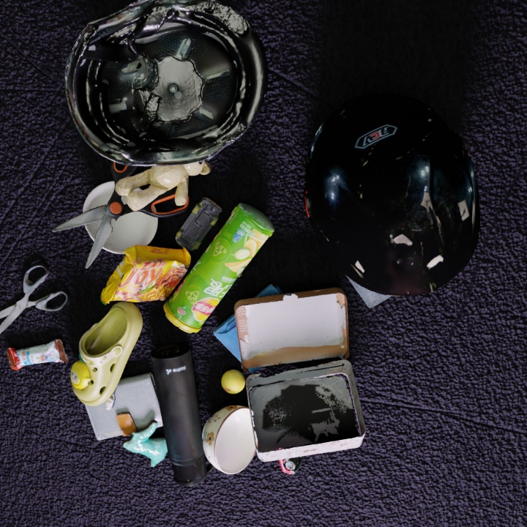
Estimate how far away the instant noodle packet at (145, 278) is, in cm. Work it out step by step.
Opposite edges: (101, 301), (189, 254)
Real size across the line of sight ≈ 15.7 cm
Apparent size = √((189 - 101)² + (301 - 254)²) = 100 px
Focal length ≈ 670 px
Distance = focal length × real size / apparent size = 670 × 15.7 / 100 = 105.2 cm
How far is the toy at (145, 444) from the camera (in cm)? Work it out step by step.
Opposite edges: (122, 445), (158, 425)
Real size across the line of sight ≈ 7.2 cm
Apparent size = √((158 - 122)² + (445 - 425)²) = 41 px
Distance = focal length × real size / apparent size = 670 × 7.2 / 41 = 117.7 cm
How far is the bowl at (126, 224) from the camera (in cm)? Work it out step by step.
Opposite edges: (88, 193), (148, 244)
Real size across the line of sight ≈ 12.4 cm
Apparent size = √((148 - 88)² + (244 - 193)²) = 79 px
Distance = focal length × real size / apparent size = 670 × 12.4 / 79 = 105.2 cm
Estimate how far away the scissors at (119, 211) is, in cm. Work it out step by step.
Opposite edges: (53, 230), (207, 171)
Real size across the line of sight ≈ 25.1 cm
Apparent size = √((207 - 53)² + (230 - 171)²) = 165 px
Distance = focal length × real size / apparent size = 670 × 25.1 / 165 = 101.9 cm
